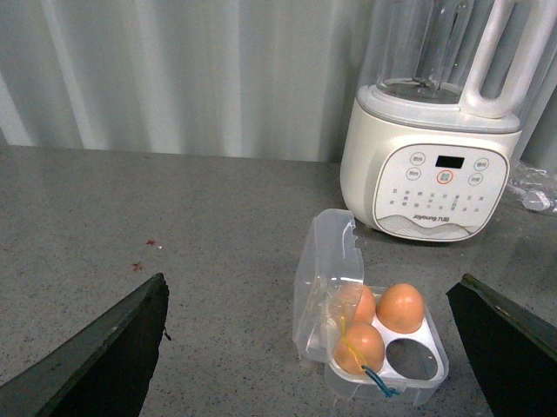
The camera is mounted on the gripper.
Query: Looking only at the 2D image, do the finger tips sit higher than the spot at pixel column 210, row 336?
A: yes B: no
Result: A
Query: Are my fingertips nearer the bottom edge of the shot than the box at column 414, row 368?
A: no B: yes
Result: A
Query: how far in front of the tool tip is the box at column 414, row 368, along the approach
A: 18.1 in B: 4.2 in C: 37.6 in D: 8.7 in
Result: B
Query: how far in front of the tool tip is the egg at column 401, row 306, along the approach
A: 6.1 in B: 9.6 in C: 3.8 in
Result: A
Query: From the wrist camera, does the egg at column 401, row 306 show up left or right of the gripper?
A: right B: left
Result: A
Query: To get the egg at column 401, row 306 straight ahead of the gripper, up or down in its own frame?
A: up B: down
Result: B
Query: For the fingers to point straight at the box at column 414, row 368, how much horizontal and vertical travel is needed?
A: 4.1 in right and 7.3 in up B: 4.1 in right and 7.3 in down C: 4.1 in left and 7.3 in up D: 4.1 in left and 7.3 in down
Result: B
